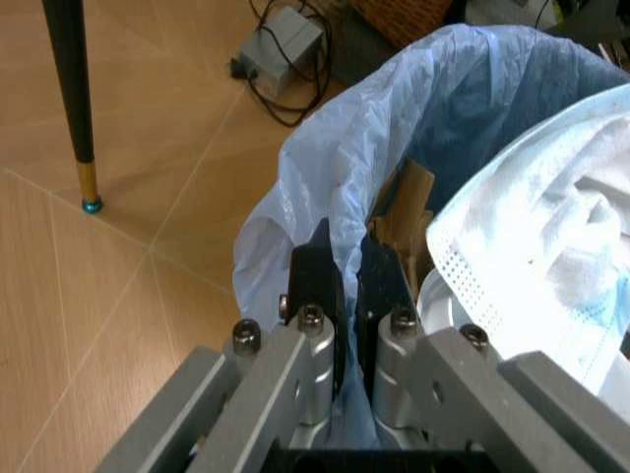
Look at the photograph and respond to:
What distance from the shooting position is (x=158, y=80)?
749 millimetres

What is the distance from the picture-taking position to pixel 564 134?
11.6cm

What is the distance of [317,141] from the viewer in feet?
0.472

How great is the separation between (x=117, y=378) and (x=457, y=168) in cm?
52.1

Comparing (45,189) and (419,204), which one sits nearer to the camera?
(419,204)

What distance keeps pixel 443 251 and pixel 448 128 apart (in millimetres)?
72

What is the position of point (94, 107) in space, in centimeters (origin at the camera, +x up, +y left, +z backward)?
(20.7, 46.1, -67.1)

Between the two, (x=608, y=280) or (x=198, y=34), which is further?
(x=198, y=34)

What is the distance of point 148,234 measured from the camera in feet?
1.933

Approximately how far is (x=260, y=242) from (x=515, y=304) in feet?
0.358

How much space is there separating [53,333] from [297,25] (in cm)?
78.8

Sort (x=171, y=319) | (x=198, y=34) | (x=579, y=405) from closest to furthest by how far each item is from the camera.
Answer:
1. (x=579, y=405)
2. (x=171, y=319)
3. (x=198, y=34)

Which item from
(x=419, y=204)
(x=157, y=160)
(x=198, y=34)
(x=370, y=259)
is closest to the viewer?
(x=370, y=259)

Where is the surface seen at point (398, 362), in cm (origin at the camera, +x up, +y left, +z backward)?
(-2.5, -2.3, -8.5)

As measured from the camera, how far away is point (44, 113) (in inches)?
24.93

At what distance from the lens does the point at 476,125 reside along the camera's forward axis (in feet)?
0.532

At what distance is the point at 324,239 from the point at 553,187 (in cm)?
8.6

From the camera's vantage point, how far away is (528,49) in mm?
141

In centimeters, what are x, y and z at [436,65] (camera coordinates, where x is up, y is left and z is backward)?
(5.5, -5.3, -13.6)

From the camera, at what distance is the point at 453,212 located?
11.4cm

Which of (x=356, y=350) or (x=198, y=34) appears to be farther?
(x=198, y=34)

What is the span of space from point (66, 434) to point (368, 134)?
0.535 m

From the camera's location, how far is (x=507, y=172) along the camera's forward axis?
11.5cm
